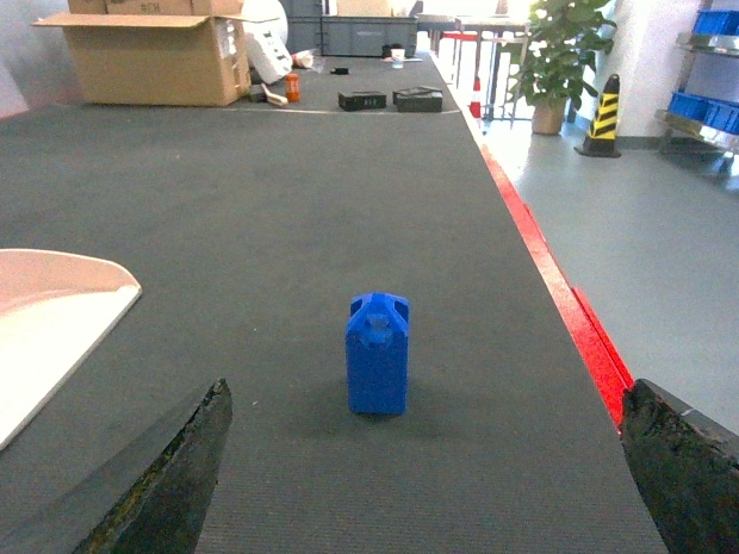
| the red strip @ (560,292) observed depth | 543 millimetres |
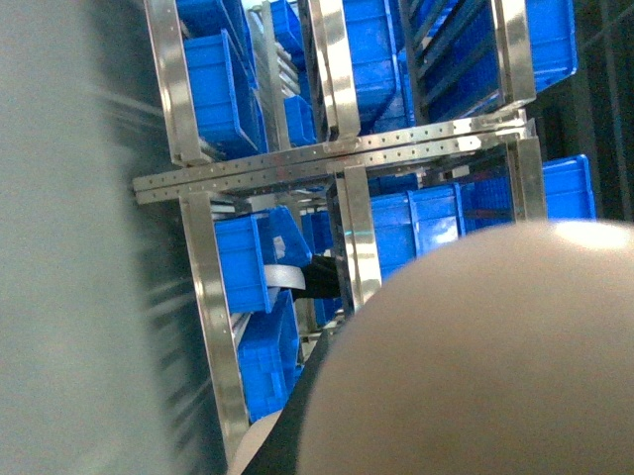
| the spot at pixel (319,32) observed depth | 1290 millimetres |
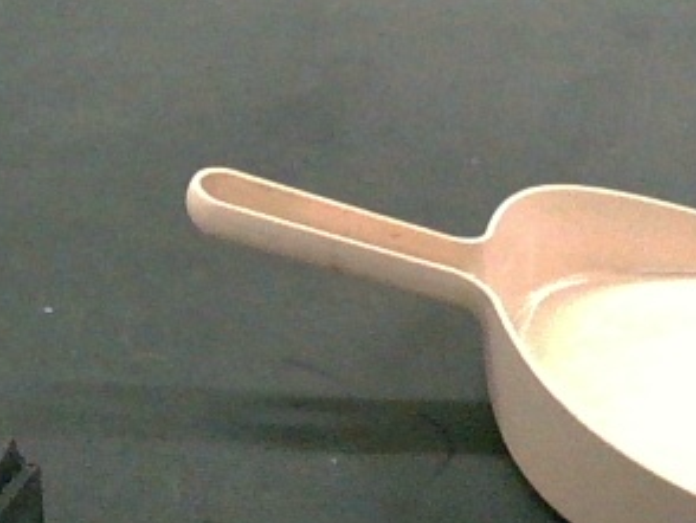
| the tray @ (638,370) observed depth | 425 millimetres |
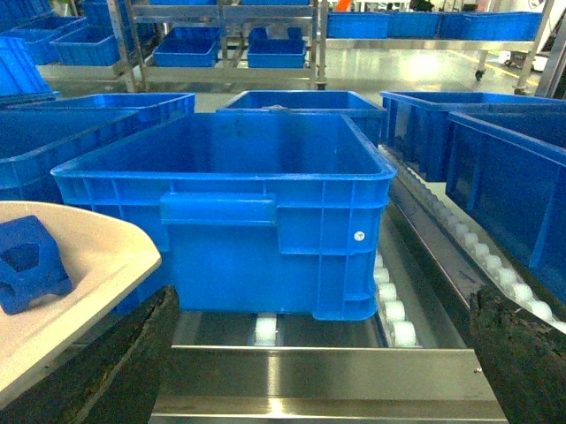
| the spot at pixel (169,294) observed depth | 93 millimetres |
